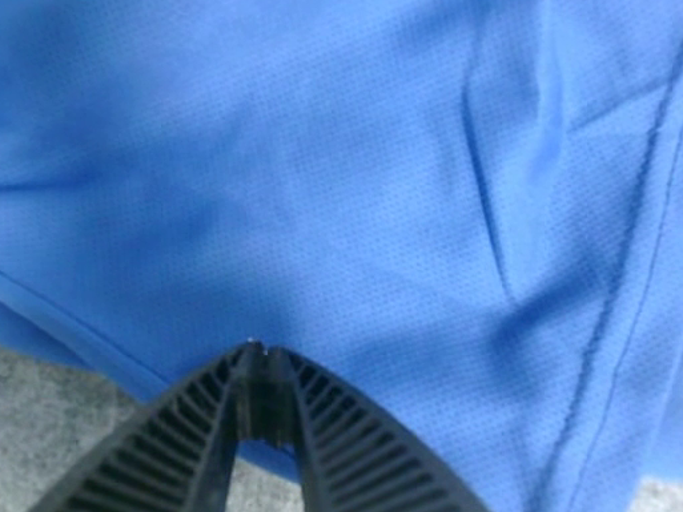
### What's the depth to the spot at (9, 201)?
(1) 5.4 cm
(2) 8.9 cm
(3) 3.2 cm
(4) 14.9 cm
4

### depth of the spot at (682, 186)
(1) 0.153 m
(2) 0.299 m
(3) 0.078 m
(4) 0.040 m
1

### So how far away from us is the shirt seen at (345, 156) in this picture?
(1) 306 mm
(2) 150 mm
2

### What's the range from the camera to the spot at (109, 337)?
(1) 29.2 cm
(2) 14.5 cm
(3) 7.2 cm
2

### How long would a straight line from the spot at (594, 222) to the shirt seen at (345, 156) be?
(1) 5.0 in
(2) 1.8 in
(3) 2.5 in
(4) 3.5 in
3

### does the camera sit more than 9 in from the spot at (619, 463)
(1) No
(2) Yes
1

